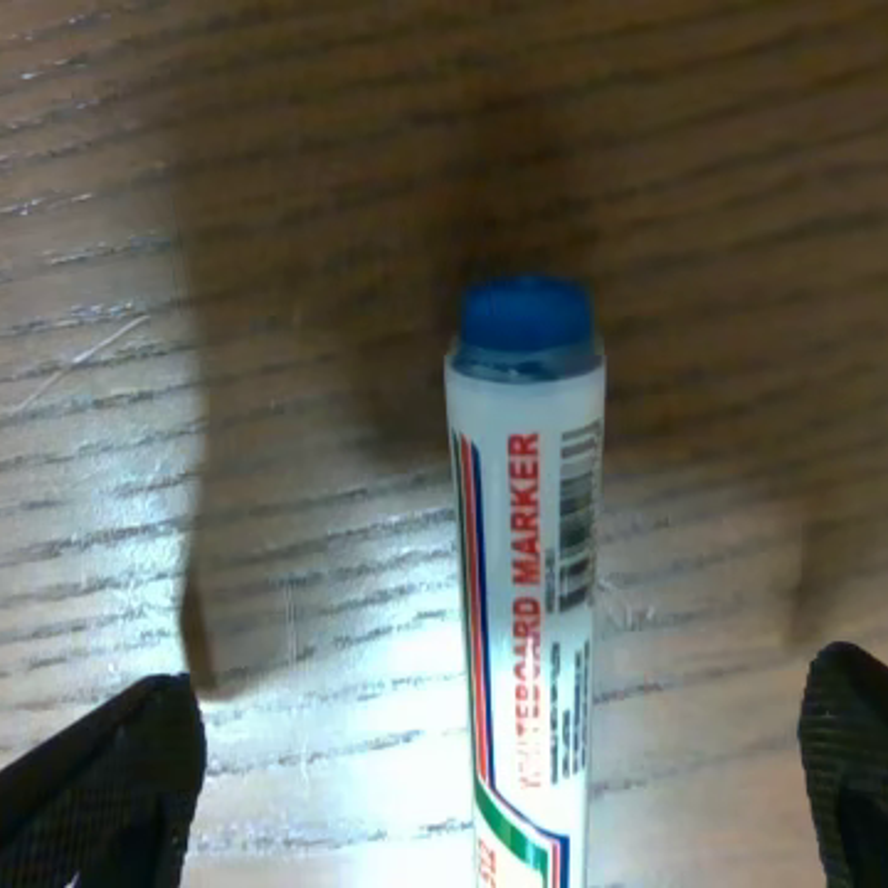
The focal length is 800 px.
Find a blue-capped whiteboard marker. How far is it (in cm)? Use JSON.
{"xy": [526, 366], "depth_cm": 7.4}
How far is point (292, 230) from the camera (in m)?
0.083
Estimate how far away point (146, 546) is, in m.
0.097
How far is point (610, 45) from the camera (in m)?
0.078
